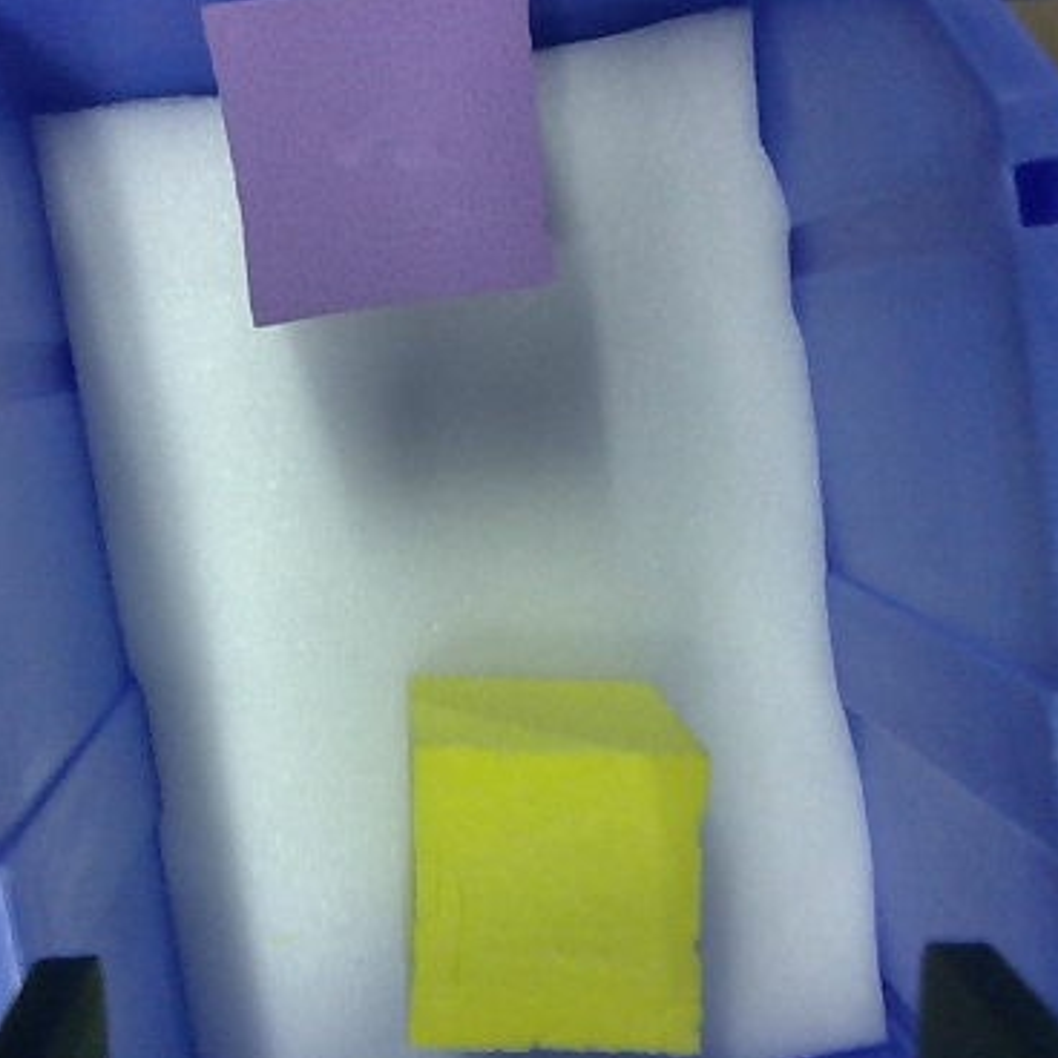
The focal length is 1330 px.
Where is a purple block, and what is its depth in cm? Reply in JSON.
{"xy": [378, 136], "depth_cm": 25.2}
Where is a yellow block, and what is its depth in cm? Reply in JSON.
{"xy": [556, 869], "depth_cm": 26.5}
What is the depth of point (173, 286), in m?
0.312
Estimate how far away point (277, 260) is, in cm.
25.5
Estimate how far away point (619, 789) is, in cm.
26.4
